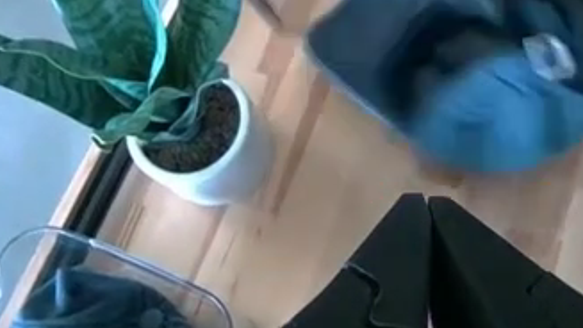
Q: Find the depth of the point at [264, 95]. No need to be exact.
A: Around 52 centimetres.
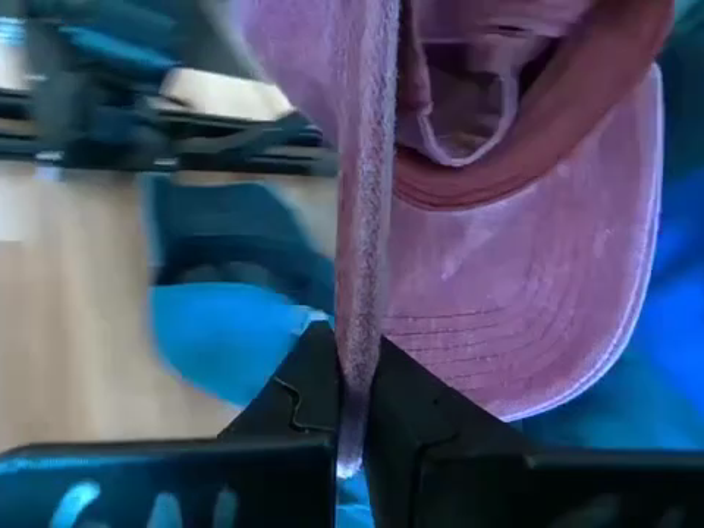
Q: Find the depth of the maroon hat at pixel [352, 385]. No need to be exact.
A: Around 8 centimetres.
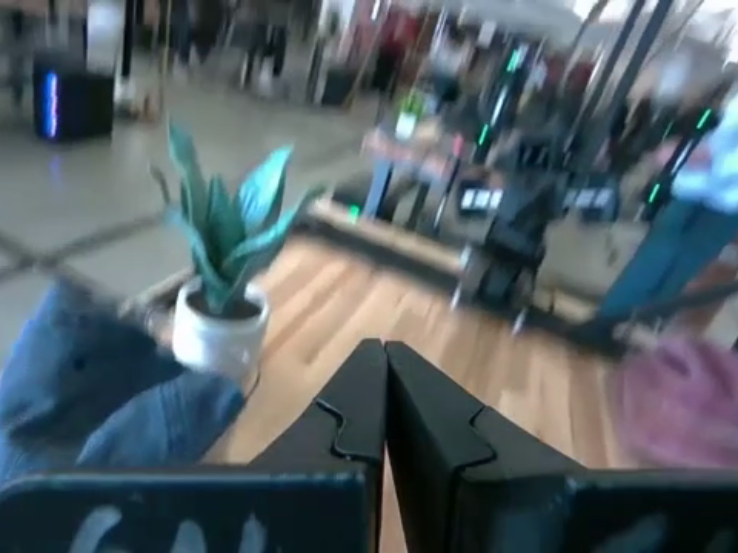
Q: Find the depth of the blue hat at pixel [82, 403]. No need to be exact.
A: Around 32 centimetres.
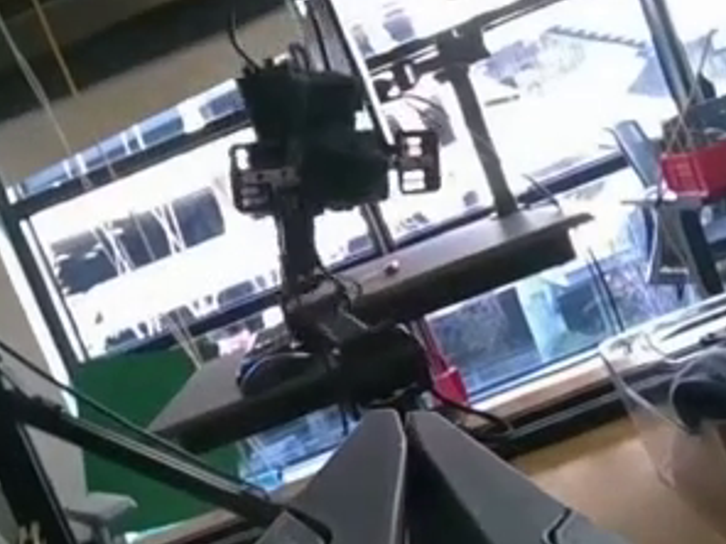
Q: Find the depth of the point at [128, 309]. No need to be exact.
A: Around 347 centimetres.
